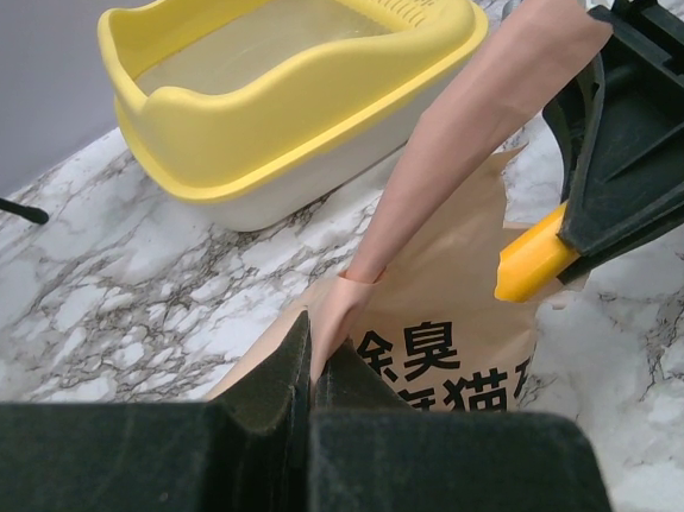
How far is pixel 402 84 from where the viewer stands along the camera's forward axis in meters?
0.417

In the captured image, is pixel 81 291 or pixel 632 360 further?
pixel 81 291

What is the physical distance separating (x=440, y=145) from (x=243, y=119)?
28.0cm

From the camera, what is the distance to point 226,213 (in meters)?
0.418

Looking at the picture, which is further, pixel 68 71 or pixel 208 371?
pixel 68 71

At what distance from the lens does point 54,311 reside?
18.57 inches

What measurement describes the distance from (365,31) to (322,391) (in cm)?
53.8

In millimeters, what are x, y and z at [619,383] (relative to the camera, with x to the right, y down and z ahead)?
(192, 88, 318)

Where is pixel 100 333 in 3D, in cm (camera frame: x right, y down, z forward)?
(-23.2, 7.4, 44.3)

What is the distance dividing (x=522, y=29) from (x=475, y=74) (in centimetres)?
1.5

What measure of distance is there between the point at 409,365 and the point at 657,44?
0.192 meters

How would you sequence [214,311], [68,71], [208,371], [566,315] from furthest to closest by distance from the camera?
[68,71], [214,311], [208,371], [566,315]

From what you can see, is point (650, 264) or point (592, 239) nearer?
point (592, 239)

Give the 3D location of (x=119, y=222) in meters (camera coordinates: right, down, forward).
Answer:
(-0.252, -0.038, 0.526)

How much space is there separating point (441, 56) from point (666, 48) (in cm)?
23.5

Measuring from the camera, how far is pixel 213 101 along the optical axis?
1.160ft

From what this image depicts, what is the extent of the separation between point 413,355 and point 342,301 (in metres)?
0.062

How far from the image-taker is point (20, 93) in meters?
0.563

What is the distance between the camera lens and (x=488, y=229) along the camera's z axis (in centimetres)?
14.8

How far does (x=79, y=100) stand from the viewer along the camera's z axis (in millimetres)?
605

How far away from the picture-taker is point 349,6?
54.5 centimetres

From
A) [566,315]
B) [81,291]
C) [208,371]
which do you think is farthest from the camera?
[81,291]

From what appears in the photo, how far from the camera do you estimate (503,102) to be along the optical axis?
115mm
